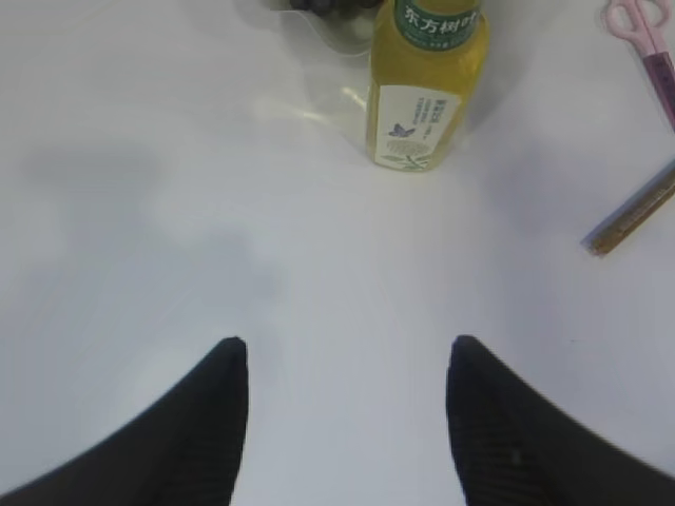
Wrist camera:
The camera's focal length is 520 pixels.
With fake shallow focus locked on the nearest part of the scene, which of the pink scissors @ x=645, y=36 or the bottle @ x=429, y=42 would look softer?

The pink scissors

Split the photo with one vertical cut so the bottle @ x=429, y=42 and the pink scissors @ x=645, y=36 land in different parts: is the bottle @ x=429, y=42 in the left or right part?

Left

Numbering the items starting from the image's right edge, which gets number 1, the bottle @ x=429, y=42 or the pink scissors @ x=645, y=36?

The pink scissors

In the OpenGL convention, where the camera looks down the negative z axis, which object has a z value nearer to zero, the pink scissors @ x=645, y=36 or the bottle @ x=429, y=42?

The bottle

